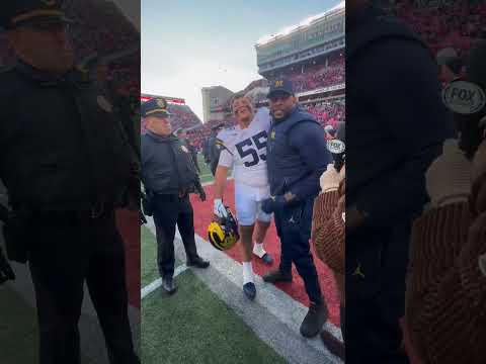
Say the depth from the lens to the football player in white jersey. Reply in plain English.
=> About 2.67 meters.
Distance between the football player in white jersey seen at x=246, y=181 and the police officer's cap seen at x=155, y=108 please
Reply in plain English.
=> approx 1.04 meters
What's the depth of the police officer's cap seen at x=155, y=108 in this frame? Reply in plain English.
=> Maybe 2.80 meters.
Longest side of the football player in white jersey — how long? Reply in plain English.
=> Approximately 1.70 meters.
